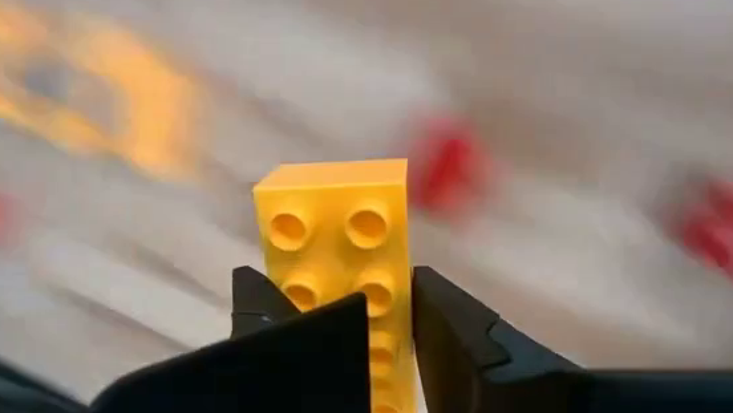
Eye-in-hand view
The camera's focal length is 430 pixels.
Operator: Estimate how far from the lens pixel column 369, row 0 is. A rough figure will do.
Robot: ~23 cm
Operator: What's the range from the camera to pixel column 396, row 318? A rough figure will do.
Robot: ~10 cm
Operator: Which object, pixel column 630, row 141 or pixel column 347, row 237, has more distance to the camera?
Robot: pixel column 630, row 141
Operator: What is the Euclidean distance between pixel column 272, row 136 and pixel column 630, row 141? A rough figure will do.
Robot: ~19 cm
